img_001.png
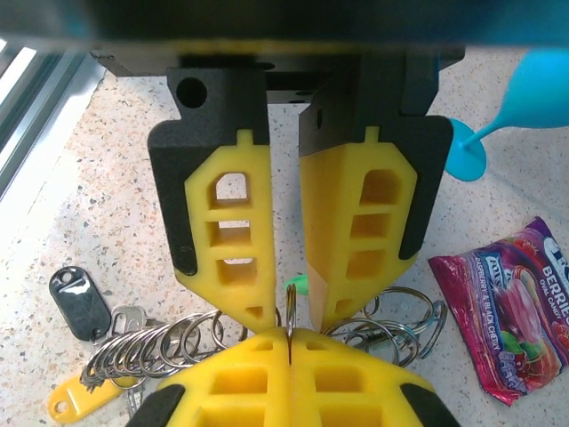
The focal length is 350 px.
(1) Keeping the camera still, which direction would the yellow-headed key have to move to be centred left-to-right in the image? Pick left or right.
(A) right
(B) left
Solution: A
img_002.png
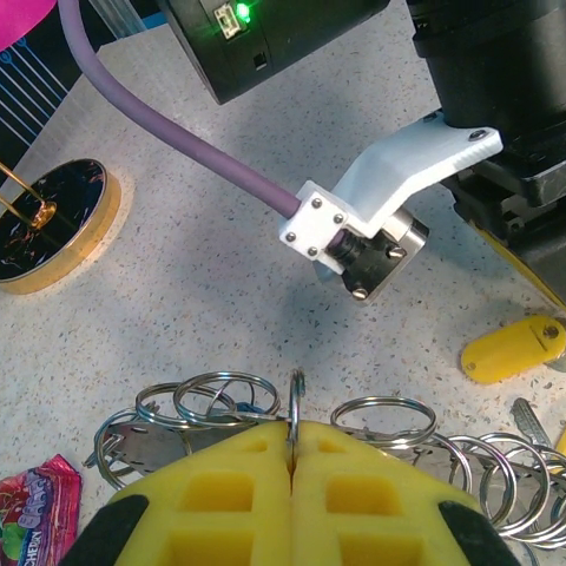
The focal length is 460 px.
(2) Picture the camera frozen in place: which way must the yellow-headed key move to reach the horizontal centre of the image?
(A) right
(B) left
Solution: B
